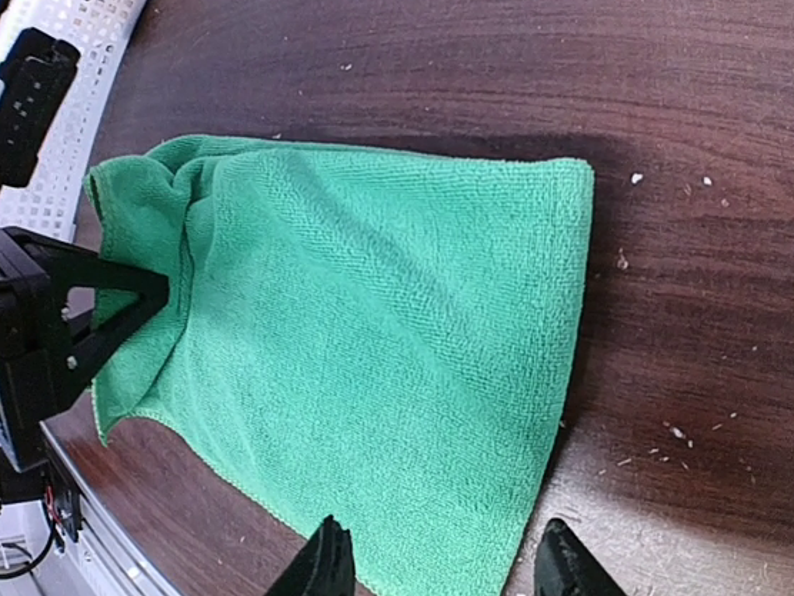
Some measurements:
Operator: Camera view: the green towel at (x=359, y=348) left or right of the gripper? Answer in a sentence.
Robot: In the photo, the green towel at (x=359, y=348) is found to the left of the gripper.
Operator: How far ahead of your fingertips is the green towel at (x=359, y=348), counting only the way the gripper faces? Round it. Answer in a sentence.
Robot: Along where the gripper points, the separation between its tips and the green towel at (x=359, y=348) is 0.08 m.
